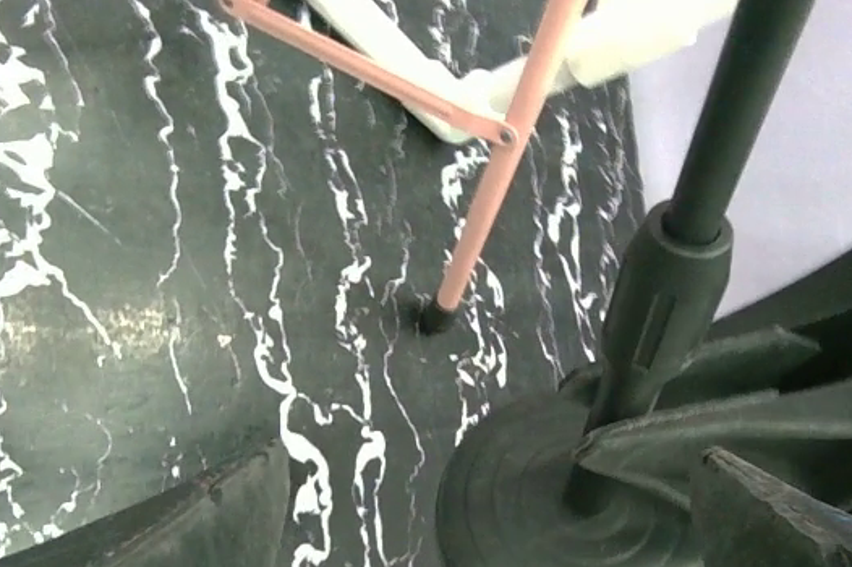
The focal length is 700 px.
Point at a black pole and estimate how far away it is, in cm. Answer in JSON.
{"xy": [765, 25], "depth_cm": 11.1}
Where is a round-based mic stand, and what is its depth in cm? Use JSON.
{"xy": [569, 554], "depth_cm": 23.6}
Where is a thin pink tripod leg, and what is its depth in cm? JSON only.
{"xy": [493, 187], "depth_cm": 33.2}
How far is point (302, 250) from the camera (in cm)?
37.6
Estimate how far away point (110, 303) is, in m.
0.303
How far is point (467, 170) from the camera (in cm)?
47.7
